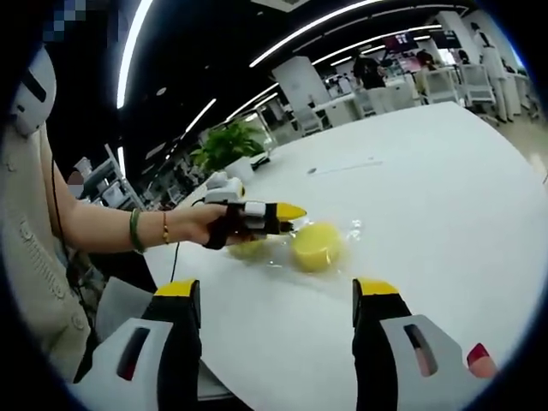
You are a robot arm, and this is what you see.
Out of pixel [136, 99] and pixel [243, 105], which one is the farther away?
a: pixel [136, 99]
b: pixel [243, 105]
b
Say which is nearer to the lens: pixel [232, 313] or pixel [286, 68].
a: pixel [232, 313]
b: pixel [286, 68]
a
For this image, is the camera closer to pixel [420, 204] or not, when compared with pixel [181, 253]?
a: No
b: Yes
b
